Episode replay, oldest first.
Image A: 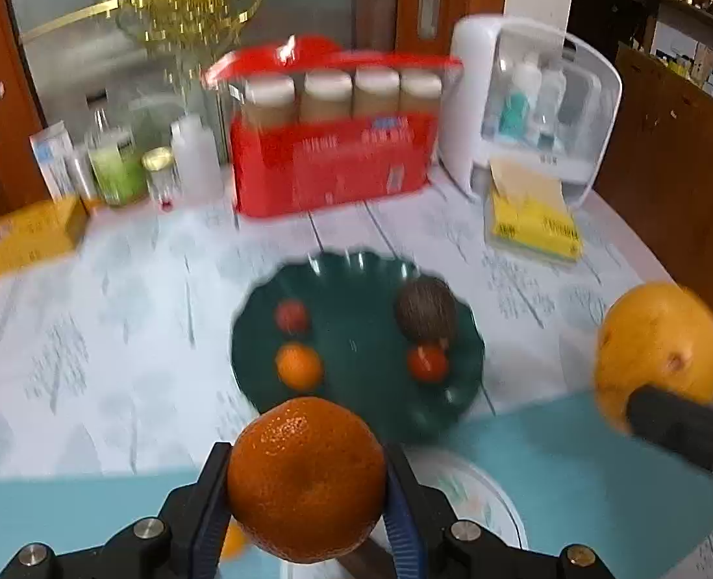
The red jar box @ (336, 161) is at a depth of 489 millimeters.
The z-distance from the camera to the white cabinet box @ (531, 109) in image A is 560 millimeters.
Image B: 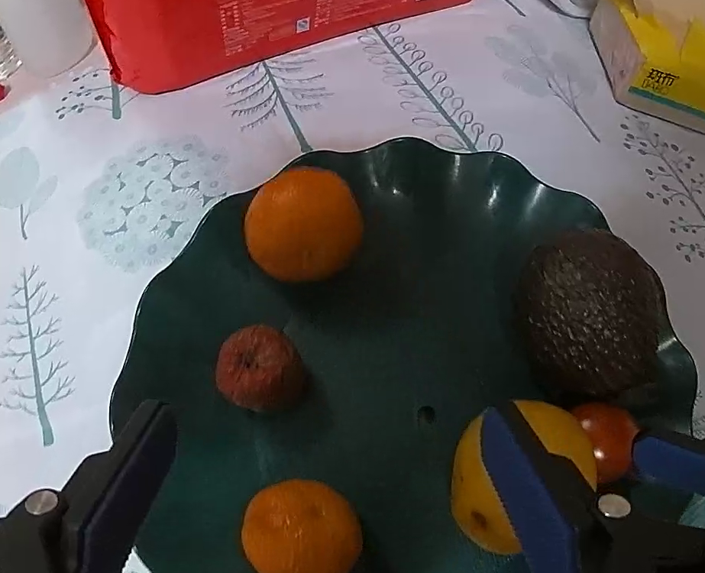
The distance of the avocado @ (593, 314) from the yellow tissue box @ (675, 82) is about 224 millimeters.
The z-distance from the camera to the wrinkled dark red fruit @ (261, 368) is 161 millimeters.
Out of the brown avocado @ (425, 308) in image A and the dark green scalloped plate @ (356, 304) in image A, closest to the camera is the brown avocado.
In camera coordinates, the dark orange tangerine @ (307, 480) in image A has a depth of 85 millimeters.
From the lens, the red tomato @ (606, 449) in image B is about 152 millimeters away.
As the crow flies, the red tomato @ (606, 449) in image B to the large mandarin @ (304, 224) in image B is 143 millimeters.
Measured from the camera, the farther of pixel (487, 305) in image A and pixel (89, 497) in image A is pixel (487, 305) in image A.
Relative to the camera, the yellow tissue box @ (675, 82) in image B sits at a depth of 242 millimeters.
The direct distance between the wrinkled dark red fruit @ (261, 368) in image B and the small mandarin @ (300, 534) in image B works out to 59 millimeters.
